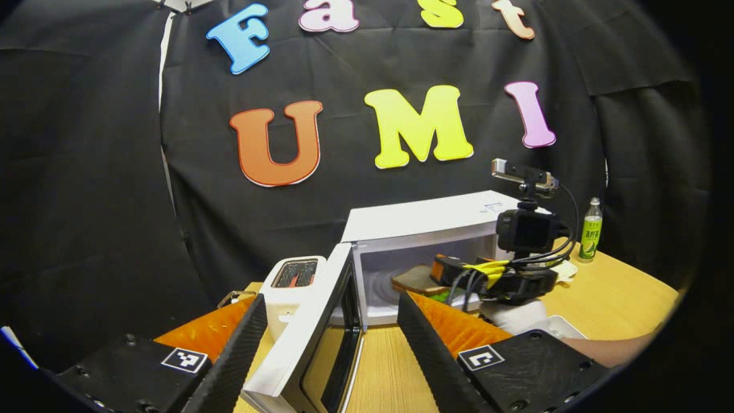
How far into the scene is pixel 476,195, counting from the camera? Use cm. 63.3
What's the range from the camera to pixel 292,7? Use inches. 25.7
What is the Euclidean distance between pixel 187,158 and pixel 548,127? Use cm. 132.3
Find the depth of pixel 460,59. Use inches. 29.7
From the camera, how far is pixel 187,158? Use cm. 68.0
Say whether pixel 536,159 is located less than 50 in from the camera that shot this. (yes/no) yes
